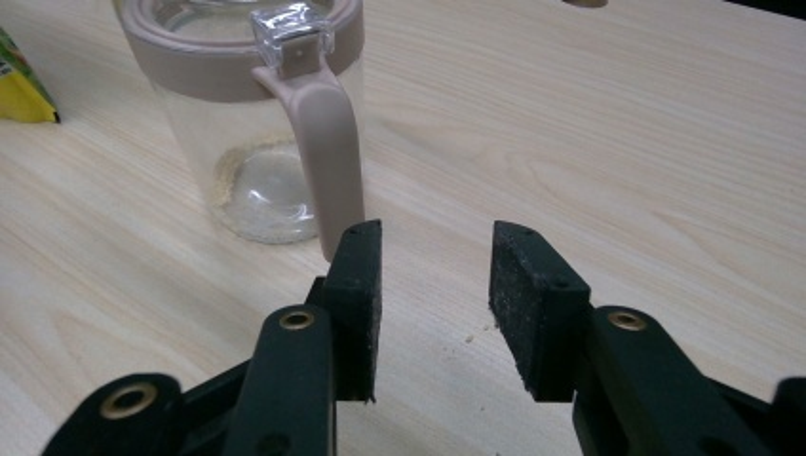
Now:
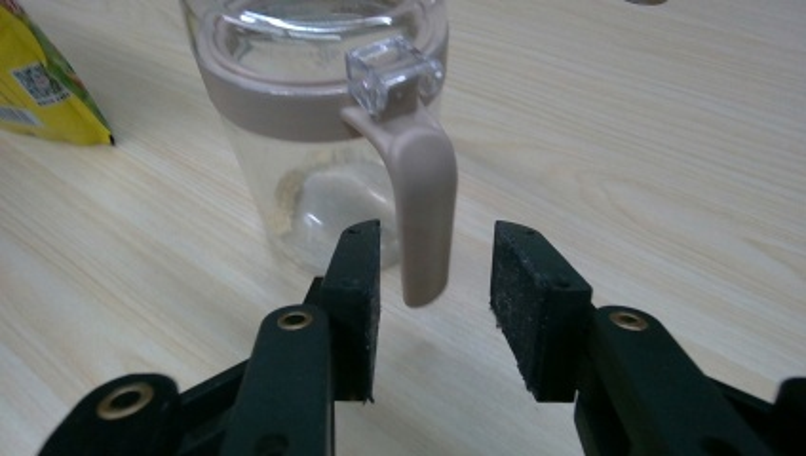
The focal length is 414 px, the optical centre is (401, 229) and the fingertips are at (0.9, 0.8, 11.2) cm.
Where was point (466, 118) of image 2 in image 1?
[408, 104]
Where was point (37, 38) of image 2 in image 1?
out of view
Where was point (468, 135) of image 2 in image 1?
[408, 120]
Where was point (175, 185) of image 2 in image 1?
[119, 160]
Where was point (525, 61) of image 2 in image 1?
[468, 54]
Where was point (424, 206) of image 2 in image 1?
[327, 155]
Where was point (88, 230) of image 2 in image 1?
[27, 201]
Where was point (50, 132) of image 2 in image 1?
out of view
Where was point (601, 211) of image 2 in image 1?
[526, 187]
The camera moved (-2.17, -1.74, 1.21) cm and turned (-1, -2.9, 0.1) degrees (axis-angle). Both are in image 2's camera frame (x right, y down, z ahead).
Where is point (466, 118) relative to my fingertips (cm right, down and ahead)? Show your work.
Match in image 1: (408, 104)
Lens distortion: small
Without the rotation = (408, 104) rotated by (1, 2.9, -0.1) degrees = (429, 96)
Shift in x = 429 - 466 = -37 px
Pixels from centre = 429 - 401 = 28 px
Depth = (focal length × move right - pixels from centre × move ahead) / shift = (414 × (-2.17) - 28 × 1.21) / (-37) = (-898.38 - 33.88) / (-37) = -932.26 / (-37) = 25.2 cm
Right of the camera = (x - centre x) × depth / focal length = (466 - 401) × 25.2 / 414 = 4.0 cm
Down from the camera = (y - centre y) × depth / focal length = (118 - 229) × 25.2 / 414 = -6.8 cm
From the fingertips = (right, down, depth) - fingertips = (4.0, -6.8, 25.2) - (0.9, 0.8, 11.2) = (3.1, -7.6, 14.0) cm
Between the fingers? no
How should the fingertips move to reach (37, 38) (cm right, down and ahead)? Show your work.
Match in image 1: out of view, so can't triangulate
Depth by eye ≈ 18.9 cm
Right of the camera ≈ -16.8 cm
Down from the camera ≈ -8.8 cm
From the fingertips = (right, down, depth) - fingertips = (-16.8, -8.8, 18.9) - (0.9, 0.8, 11.2) = (-17.7, -9.6, 7.7) cm
Between the fingers? no
